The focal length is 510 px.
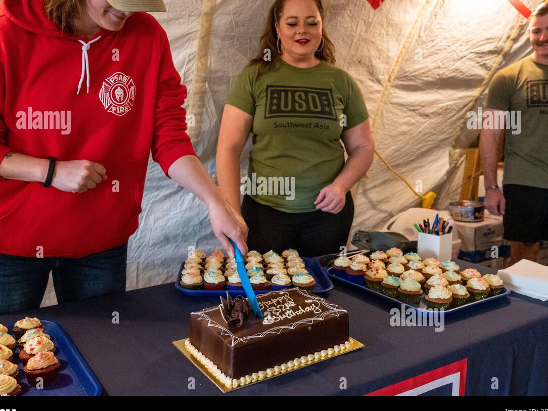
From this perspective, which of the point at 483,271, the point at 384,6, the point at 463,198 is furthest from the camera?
the point at 463,198

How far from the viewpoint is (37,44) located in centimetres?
137

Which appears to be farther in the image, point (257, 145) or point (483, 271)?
point (257, 145)

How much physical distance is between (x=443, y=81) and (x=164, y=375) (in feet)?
10.1

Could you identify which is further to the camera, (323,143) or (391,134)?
(391,134)

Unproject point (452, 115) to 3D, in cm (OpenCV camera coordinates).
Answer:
(131, -67, 376)

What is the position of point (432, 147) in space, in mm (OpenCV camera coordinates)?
(1191, -437, 3837)

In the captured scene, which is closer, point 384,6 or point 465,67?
point 384,6

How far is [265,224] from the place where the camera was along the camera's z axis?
2204 mm

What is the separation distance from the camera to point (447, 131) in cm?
383

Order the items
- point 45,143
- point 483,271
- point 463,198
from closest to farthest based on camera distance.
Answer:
1. point 45,143
2. point 483,271
3. point 463,198

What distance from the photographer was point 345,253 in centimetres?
200

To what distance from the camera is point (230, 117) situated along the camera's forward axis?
226 cm

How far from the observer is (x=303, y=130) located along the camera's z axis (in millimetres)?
2186

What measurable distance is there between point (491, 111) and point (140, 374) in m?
2.65

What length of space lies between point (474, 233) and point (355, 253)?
1.84m

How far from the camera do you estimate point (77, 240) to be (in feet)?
4.79

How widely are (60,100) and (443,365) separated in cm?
122

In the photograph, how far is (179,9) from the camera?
2.36 meters

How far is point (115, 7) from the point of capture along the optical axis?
4.21 feet

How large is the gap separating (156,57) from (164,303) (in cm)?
75

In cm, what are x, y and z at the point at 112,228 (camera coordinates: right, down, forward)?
(-48, 7, 152)

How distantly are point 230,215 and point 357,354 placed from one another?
49 centimetres
